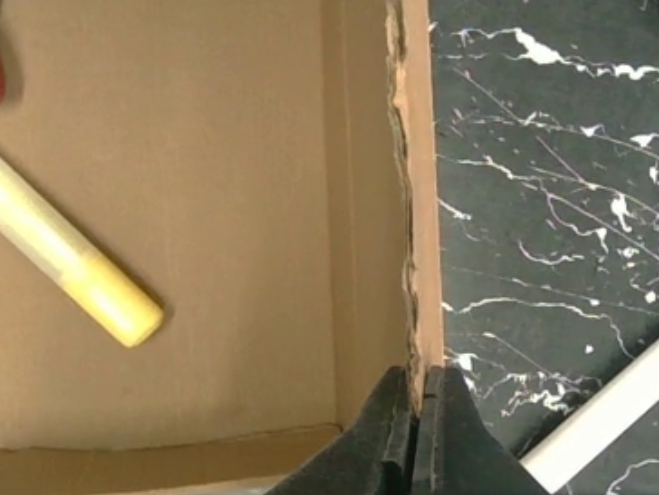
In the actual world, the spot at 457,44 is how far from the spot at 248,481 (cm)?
24.5 cm
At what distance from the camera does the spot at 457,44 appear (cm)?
41.9 cm
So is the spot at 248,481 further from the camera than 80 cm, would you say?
no
